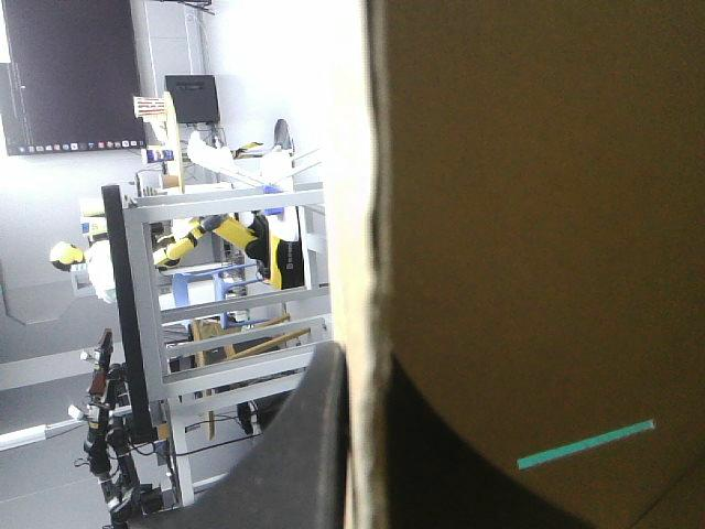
How far do you reckon the spot at pixel (x=147, y=75) is from the spot at pixel (x=197, y=122)?
A. 0.31 m B. 0.51 m C. 0.18 m
B
Out of the spot at pixel (x=438, y=494) and the spot at pixel (x=147, y=75), which is closer in?
A. the spot at pixel (x=438, y=494) B. the spot at pixel (x=147, y=75)
A
Distance of the spot at pixel (x=416, y=425) from camera < 0.2 m?
A. Yes B. No
A
